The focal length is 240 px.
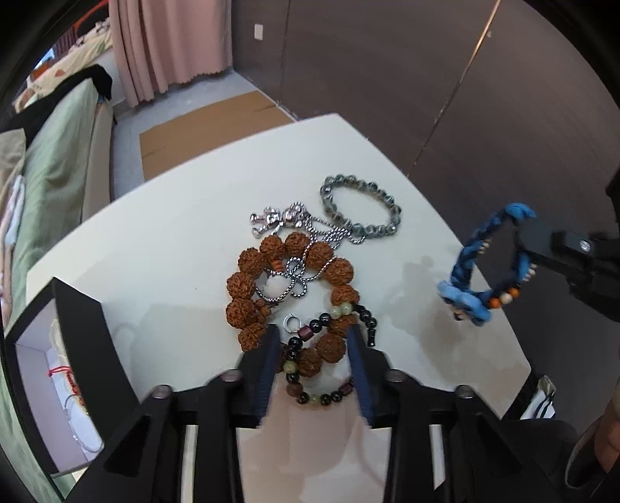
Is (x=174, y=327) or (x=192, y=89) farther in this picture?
(x=192, y=89)

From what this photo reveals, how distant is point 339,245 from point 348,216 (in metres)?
0.027

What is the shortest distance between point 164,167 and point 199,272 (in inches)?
33.86

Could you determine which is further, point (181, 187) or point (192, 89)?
point (192, 89)

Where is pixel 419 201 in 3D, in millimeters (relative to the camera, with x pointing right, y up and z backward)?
(101, 64, -201)

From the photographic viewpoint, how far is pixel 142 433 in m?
0.045

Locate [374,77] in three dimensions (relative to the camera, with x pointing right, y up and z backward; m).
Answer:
(0.172, 0.522, -0.476)

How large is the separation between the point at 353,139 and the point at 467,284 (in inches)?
7.45

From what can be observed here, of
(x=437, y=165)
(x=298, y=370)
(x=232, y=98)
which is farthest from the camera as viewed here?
(x=232, y=98)

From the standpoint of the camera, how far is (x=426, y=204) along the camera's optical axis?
0.200m

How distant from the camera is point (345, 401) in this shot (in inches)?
5.30

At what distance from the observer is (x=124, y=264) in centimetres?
15.1

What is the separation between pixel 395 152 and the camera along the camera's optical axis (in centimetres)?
58.4

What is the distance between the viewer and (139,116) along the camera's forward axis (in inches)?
34.52

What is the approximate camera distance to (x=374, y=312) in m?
0.159

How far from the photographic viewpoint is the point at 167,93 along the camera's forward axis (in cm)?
97.8

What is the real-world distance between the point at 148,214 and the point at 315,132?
0.185 metres
